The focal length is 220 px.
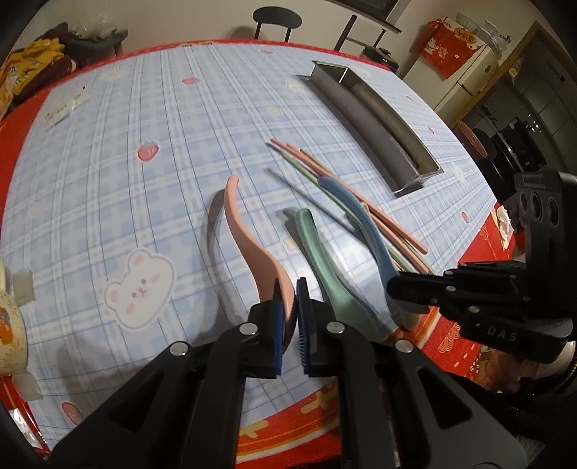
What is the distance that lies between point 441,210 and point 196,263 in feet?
1.173

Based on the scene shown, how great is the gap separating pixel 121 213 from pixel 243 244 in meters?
0.121

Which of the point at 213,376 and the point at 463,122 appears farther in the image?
the point at 463,122

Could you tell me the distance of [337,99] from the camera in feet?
1.038

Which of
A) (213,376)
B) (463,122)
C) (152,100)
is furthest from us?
(463,122)

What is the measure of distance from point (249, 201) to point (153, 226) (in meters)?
0.090

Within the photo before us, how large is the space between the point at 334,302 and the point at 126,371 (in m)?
0.181

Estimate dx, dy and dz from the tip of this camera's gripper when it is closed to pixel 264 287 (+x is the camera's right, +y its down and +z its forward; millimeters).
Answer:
(-15, 0, 5)

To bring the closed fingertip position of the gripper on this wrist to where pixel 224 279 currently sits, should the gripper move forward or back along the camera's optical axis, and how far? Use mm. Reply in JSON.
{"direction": "forward", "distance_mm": 35}

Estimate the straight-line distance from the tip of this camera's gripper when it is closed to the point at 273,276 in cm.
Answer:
1.4

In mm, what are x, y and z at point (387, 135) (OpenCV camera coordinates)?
(135, -131, 262)

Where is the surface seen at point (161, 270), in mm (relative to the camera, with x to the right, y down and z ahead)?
(-99, 30, 151)

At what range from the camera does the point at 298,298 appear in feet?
0.344

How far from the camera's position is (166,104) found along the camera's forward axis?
0.223 metres

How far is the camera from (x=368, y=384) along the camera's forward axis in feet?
0.167

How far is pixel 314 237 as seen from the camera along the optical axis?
0.197m

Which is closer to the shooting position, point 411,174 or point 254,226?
point 254,226

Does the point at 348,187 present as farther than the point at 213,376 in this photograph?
Yes

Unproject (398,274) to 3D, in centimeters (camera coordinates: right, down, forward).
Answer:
(8.4, 3.3, 15.4)

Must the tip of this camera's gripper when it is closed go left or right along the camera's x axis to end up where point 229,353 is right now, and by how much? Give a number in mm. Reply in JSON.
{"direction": "left", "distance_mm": 20}

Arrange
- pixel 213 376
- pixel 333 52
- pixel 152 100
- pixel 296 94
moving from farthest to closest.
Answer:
pixel 333 52
pixel 296 94
pixel 152 100
pixel 213 376

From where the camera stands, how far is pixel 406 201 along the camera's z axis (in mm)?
276

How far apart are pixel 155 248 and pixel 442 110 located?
2.132 meters

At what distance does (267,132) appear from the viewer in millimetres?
248

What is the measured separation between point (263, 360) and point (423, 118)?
26.17 inches

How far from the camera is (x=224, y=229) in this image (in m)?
0.182

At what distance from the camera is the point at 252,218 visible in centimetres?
19.5
